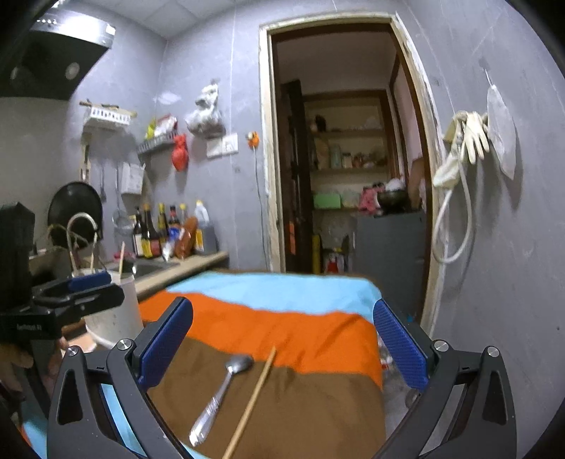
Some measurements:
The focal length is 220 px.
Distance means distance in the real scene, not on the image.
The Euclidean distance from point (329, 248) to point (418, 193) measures 107.8 cm.
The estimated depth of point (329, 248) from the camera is 206.6 cm.
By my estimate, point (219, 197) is 98.2 cm from the camera.
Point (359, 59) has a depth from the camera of 149.2 cm.
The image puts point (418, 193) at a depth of 113.5 cm.
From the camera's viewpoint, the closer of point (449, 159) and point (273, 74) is point (449, 159).
